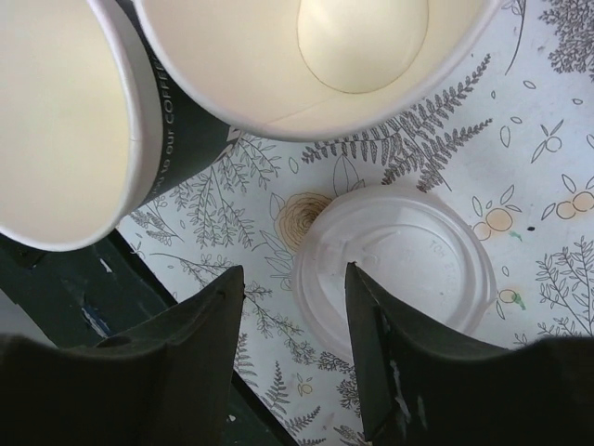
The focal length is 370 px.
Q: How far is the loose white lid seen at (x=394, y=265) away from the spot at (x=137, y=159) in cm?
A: That's roughly 12.9 cm.
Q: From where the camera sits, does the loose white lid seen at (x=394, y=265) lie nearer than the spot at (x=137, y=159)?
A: No
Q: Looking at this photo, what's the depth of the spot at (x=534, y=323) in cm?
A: Maybe 19.4 cm.
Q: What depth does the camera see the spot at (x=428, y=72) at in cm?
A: 7.5 cm.
